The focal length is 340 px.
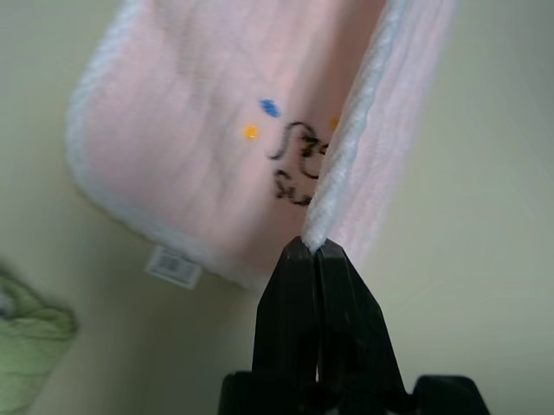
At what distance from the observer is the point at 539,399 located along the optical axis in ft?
0.590

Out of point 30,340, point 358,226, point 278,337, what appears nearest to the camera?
point 278,337

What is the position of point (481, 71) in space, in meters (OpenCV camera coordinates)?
(0.122, -0.084, 0.200)

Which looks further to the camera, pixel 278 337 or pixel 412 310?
pixel 412 310

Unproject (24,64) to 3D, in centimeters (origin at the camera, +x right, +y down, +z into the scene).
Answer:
(-12.4, -7.3, 16.5)

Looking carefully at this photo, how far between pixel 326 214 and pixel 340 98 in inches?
3.67

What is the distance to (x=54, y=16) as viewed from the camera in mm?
170

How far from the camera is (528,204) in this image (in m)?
0.193

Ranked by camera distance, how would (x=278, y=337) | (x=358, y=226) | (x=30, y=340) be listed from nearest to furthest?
1. (x=278, y=337)
2. (x=30, y=340)
3. (x=358, y=226)

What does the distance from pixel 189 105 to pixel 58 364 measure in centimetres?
13.5

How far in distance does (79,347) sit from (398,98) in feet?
0.674

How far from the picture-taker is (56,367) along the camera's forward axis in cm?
15.1

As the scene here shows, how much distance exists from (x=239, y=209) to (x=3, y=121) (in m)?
0.120

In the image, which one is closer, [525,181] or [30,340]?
[30,340]

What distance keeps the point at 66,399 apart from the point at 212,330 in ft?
0.227

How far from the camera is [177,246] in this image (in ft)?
0.540

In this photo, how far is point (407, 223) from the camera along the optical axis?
0.596ft

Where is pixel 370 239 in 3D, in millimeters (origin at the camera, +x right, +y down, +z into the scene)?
(49, 15, 178)

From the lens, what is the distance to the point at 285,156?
17.7 centimetres

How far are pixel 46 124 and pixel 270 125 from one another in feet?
0.359

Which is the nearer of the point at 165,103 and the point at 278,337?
the point at 278,337

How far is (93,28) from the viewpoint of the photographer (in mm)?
171

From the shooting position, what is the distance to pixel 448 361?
17.5 cm
